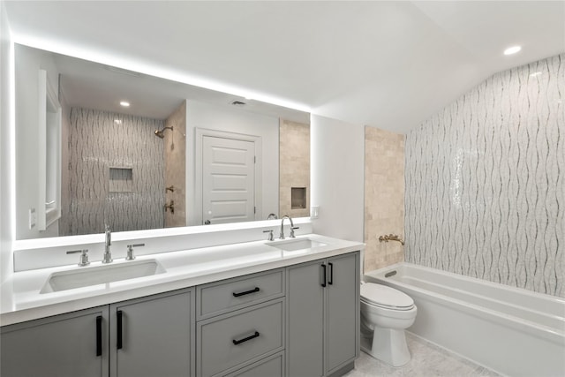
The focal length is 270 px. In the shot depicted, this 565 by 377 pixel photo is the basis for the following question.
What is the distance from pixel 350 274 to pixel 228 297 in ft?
3.17

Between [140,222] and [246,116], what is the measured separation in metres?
1.11

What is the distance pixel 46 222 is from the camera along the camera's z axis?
1512mm

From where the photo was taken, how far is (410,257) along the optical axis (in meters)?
3.23

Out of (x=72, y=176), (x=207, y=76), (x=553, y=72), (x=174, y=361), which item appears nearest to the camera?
(x=174, y=361)

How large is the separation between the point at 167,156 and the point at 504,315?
2724 millimetres

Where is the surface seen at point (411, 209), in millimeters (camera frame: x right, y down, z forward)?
(1530, 251, 3219)

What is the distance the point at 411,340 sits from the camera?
247 centimetres

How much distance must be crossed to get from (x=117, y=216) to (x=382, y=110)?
2.47m

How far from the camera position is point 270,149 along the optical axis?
2.37m

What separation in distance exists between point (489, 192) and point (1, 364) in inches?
136

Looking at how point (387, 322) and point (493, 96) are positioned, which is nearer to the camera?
point (387, 322)

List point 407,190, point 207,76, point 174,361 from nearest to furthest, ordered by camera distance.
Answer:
point 174,361, point 207,76, point 407,190

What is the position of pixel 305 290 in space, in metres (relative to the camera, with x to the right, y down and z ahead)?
(0.15, 0.65, 1.72)

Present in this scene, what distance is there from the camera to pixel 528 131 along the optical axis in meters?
2.41

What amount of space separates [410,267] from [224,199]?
234 cm

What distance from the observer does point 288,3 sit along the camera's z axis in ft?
4.86

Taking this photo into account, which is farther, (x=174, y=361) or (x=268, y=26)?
(x=268, y=26)

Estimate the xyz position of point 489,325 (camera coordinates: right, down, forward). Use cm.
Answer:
(159, 105, 209)

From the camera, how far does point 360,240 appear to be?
2785 millimetres

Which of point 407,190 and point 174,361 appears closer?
point 174,361

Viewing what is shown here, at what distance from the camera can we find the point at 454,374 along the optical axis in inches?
79.6

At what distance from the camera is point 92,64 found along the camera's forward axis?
1.58 meters
